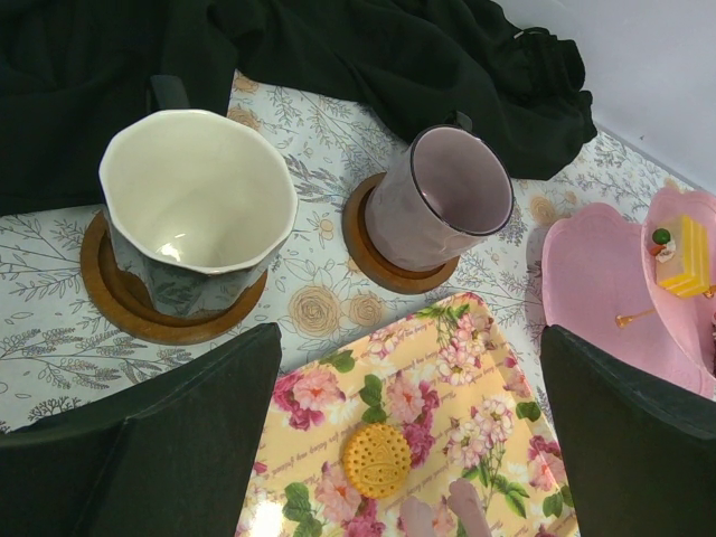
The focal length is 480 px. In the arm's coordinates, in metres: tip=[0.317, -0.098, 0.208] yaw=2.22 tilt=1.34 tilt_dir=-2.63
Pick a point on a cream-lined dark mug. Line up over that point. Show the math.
Cream-lined dark mug: pixel (200, 195)
Going straight down, the gripper lands at: (261, 416)
Error right in the picture ~ -0.064 m
Error up in the picture ~ 0.115 m
Picture right, in the arm's axes = (cos(yaw), sin(yaw)) = (cos(2.22), sin(2.22)) = (-0.605, 0.797)
Picture up, in the arm's axes = (-sin(yaw), cos(yaw)) = (-0.797, -0.605)
Move = error right * picture right + error up * picture up = -0.064 * (-0.605, 0.797) + 0.115 * (-0.797, -0.605) = (-0.053, -0.121) m
Target = tip + move = (0.317, -0.098) + (-0.053, -0.121) = (0.264, -0.219) m
Distance to move = sqrt((-0.053)**2 + (-0.121)**2) = 0.132 m
Lined up already (within 0.02 m)? 0.132 >= 0.02, so no
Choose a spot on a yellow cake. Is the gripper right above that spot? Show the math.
Yellow cake: pixel (684, 269)
Going straight down, the gripper lands at: (261, 416)
Error right in the picture ~ 0.294 m
Error up in the picture ~ 0.121 m
Picture right, in the arm's axes = (cos(yaw), sin(yaw)) = (cos(2.22), sin(2.22)) = (-0.605, 0.797)
Picture up, in the arm's axes = (-sin(yaw), cos(yaw)) = (-0.797, -0.605)
Move = error right * picture right + error up * picture up = 0.294 * (-0.605, 0.797) + 0.121 * (-0.797, -0.605) = (-0.274, 0.161) m
Target = tip + move = (0.317, -0.098) + (-0.274, 0.161) = (0.043, 0.063) m
Distance to move = sqrt((-0.274)**2 + 0.161**2) = 0.318 m
Lined up (within 0.02 m)? 0.318 >= 0.02, so no
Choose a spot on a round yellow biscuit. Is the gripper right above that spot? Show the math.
Round yellow biscuit: pixel (378, 448)
Going straight down, the gripper lands at: (261, 416)
Error right in the picture ~ 0.077 m
Error up in the picture ~ -0.017 m
Picture right, in the arm's axes = (cos(yaw), sin(yaw)) = (cos(2.22), sin(2.22)) = (-0.605, 0.797)
Picture up, in the arm's axes = (-sin(yaw), cos(yaw)) = (-0.797, -0.605)
Move = error right * picture right + error up * picture up = 0.077 * (-0.605, 0.797) + (-0.017) * (-0.797, -0.605) = (-0.033, 0.072) m
Target = tip + move = (0.317, -0.098) + (-0.033, 0.072) = (0.284, -0.026) m
Distance to move = sqrt((-0.033)**2 + 0.072**2) = 0.079 m
Lined up (within 0.02 m)? 0.079 >= 0.02, so no
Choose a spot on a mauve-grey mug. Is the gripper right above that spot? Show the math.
Mauve-grey mug: pixel (467, 209)
Going straight down, the gripper lands at: (261, 416)
Error right in the picture ~ 0.130 m
Error up in the picture ~ 0.165 m
Picture right, in the arm's axes = (cos(yaw), sin(yaw)) = (cos(2.22), sin(2.22)) = (-0.605, 0.797)
Picture up, in the arm's axes = (-sin(yaw), cos(yaw)) = (-0.797, -0.605)
Move = error right * picture right + error up * picture up = 0.130 * (-0.605, 0.797) + 0.165 * (-0.797, -0.605) = (-0.210, 0.004) m
Target = tip + move = (0.317, -0.098) + (-0.210, 0.004) = (0.107, -0.094) m
Distance to move = sqrt((-0.210)**2 + 0.004**2) = 0.210 m
Lined up (within 0.02 m)? 0.210 >= 0.02, so no
